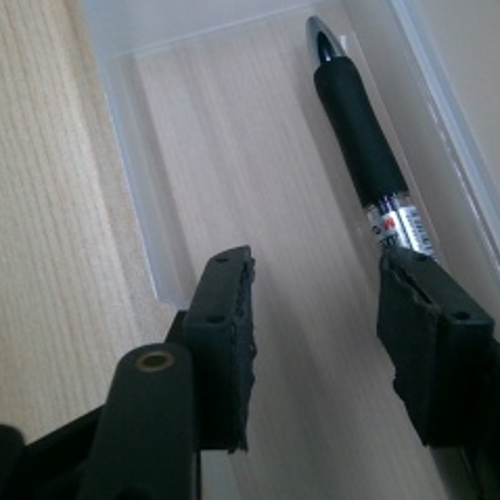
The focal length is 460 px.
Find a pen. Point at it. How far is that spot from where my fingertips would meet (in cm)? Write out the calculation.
Where the fingertips would meet: pixel (313, 277), depth ≈ 11.2 cm
Pen: pixel (377, 180), depth ≈ 11.2 cm
Ahead = object depth − fingertip depth = 11.2 − 11.2 = 0.0 cm
Right of the fingertips ≈ 1.6 cm
Down from the fingertips ≈ -2.4 cm
Straight-line distance = √(ahead² + right² + down²) = √(0.0² + 1.6² + (-2.4)²) = 2.9 cm
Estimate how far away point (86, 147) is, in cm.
12.2
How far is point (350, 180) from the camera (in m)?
0.120
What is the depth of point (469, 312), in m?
0.068
